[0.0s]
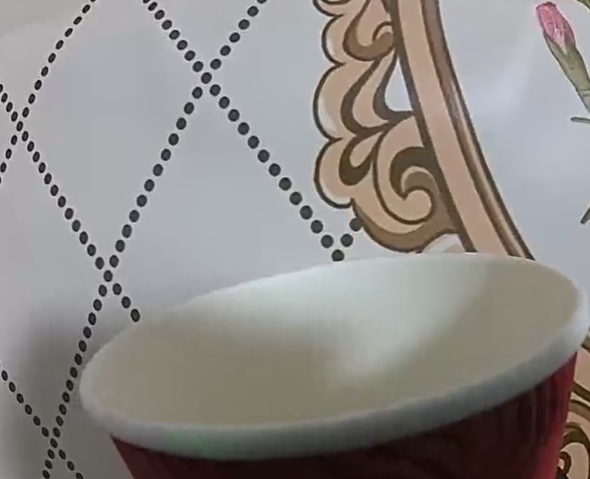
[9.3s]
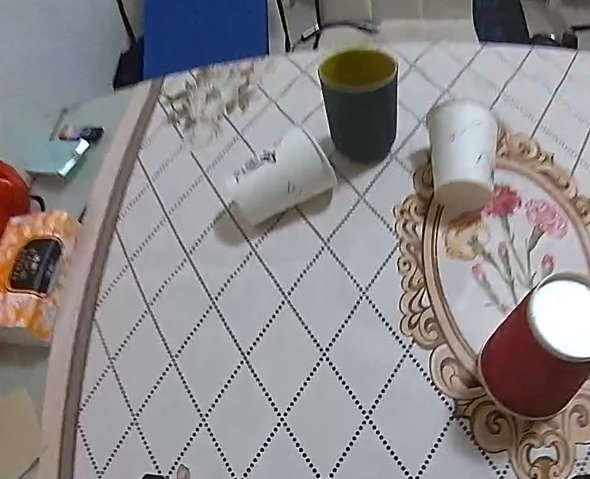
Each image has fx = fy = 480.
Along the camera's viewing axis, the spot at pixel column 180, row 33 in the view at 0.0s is 13.0 cm out.
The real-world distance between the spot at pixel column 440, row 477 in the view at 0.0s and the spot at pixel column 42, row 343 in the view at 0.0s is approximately 13.0 cm.
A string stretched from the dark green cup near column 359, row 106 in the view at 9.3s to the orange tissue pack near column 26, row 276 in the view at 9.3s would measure 35.5 cm.
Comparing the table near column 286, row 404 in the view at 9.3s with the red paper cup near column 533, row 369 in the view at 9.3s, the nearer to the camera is the red paper cup.
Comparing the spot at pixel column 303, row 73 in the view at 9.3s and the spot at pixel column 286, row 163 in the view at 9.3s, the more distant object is the spot at pixel column 303, row 73 in the view at 9.3s.
